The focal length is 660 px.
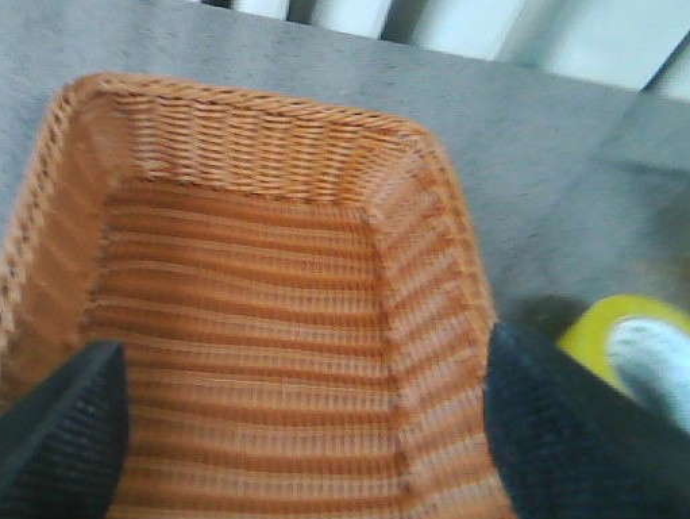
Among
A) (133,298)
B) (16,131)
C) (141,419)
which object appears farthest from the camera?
(16,131)

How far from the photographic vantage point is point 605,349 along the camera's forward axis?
39.0cm

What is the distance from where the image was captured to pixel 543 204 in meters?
0.535

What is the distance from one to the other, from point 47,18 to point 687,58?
60.9 cm

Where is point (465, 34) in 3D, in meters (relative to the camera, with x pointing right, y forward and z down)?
(0.116, 0.630, -0.217)

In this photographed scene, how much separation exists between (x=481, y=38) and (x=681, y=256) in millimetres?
267

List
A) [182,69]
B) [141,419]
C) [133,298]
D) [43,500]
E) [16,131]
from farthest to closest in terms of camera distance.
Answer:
[182,69], [16,131], [133,298], [141,419], [43,500]

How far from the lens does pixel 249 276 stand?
0.394m

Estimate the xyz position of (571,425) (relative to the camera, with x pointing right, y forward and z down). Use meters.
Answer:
(0.028, 0.085, 0.020)

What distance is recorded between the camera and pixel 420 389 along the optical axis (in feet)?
1.197

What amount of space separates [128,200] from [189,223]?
0.130 ft

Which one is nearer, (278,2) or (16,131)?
(16,131)

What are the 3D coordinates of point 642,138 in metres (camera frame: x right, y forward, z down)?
(0.283, 0.638, -0.116)

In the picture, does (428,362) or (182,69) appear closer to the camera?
(428,362)

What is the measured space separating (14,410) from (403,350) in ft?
1.025

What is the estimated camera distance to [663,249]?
1.767 feet

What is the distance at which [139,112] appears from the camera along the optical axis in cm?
39.6

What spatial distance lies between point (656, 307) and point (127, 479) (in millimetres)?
328

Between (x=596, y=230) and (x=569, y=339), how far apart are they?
160 mm

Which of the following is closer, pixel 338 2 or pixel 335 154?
pixel 335 154

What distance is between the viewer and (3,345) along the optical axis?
0.886ft

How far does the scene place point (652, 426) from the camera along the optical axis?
0.081 meters

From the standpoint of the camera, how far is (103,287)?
0.360m
